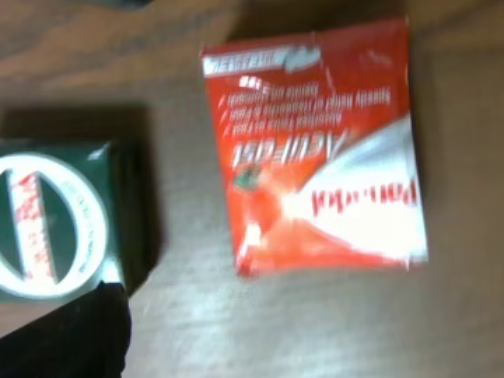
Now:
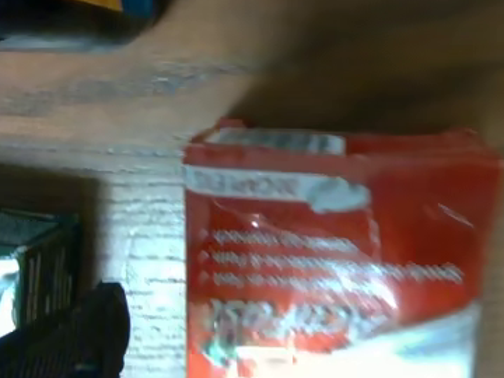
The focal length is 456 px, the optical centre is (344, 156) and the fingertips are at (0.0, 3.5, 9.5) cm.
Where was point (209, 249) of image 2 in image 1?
[226, 111]
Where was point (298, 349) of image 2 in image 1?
[296, 170]
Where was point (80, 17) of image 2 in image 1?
out of view
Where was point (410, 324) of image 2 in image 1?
[364, 137]
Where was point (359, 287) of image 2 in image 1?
[327, 118]
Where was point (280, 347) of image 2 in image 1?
[284, 171]
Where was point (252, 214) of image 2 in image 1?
[249, 81]
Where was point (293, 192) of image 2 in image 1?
[272, 60]
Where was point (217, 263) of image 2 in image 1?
[233, 119]
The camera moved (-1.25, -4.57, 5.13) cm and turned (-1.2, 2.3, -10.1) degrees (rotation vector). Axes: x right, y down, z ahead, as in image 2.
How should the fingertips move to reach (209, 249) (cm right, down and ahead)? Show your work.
Same point in image 1: (226, 111)
Lens distortion: small
Corrected for the turn = (226, 111) rotated by (1.2, -2.3, 10.1) degrees = (217, 79)
Shift in y = 79 - 249 = -170 px
Pixels from centre = 79 - 156 = -77 px
Depth = (focal length × move down - pixels from centre × move ahead) / shift = (456 × (-4.57) - (-77) × 5.13) / (-170) = (-2083.92 - (-395.01)) / (-170) = -1688.91 / (-170) = 9.9 cm
Right of the camera = (x - centre x) × depth / focal length = (209 - 344) × 9.9 / 456 = -2.9 cm
Down from the camera = (y - centre y) × depth / focal length = (249 - 156) × 9.9 / 456 = 2.0 cm
From the fingertips = (right, down, depth) - fingertips = (-2.9, 2.0, 9.9) - (0.0, 3.5, 9.5) = (-2.9, -1.5, 0.4) cm
Between the fingers? maybe
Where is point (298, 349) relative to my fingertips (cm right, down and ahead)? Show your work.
Same point in image 1: (296, 170)
Lens distortion: small
Corrected for the turn = (296, 170) rotated by (1.2, -2.3, 10.1) degrees = (277, 150)
Shift in y = 150 - 349 = -199 px
Pixels from centre = 150 - 156 = -6 px
Depth = (focal length × move down - pixels from centre × move ahead) / shift = (456 × (-4.57) - (-6) × 5.13) / (-199) = (-2083.92 - (-30.78)) / (-199) = -2053.14 / (-199) = 10.3 cm
Right of the camera = (x - centre x) × depth / focal length = (298 - 344) × 10.3 / 456 = -1.0 cm
Down from the camera = (y - centre y) × depth / focal length = (349 - 156) × 10.3 / 456 = 4.4 cm
From the fingertips = (right, down, depth) - fingertips = (-1.0, 4.4, 10.3) - (0.0, 3.5, 9.5) = (-1.0, 0.9, 0.8) cm
Between the fingers? maybe
